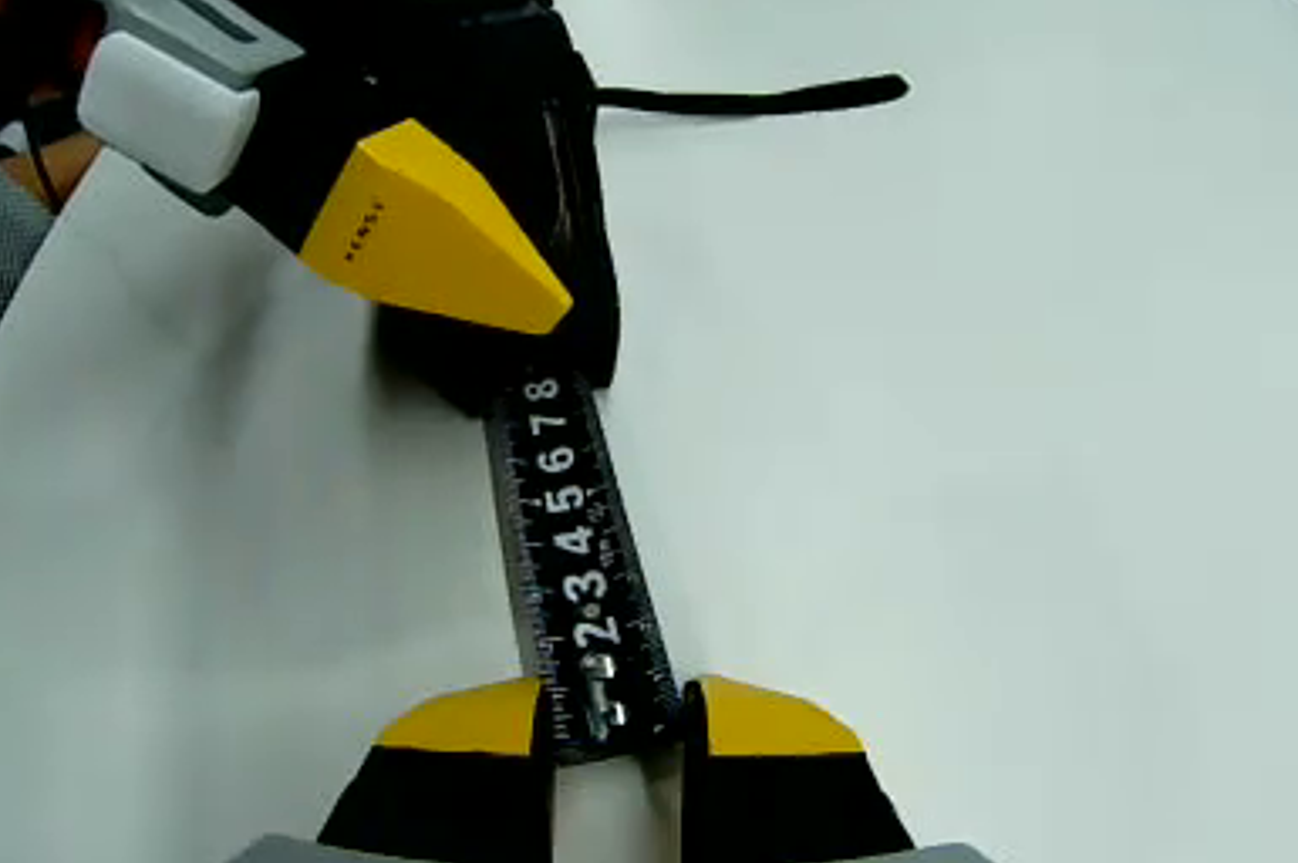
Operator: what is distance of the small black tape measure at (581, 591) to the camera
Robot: 12.1cm
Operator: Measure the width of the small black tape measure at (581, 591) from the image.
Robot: 2.3cm
